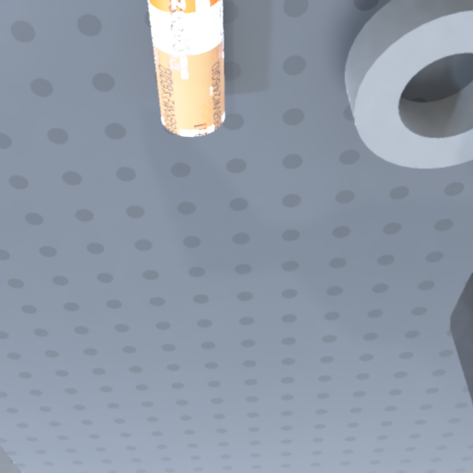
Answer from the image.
Question: If the jaws kept going straight ahead, would they pass within 1.8 inches of the roll of tape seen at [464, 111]? Yes or no?
Answer: No.

Question: How much reach is still needed along the approach axis to get level with the battery (inches)? Roughly is fine. Say it as you would aloud.
Answer: Four inches.

Question: Determine the axial distance between the fingertips and the roll of tape. (in inches) Roughly is fine. Say it as you would aloud.
Answer: Four inches.

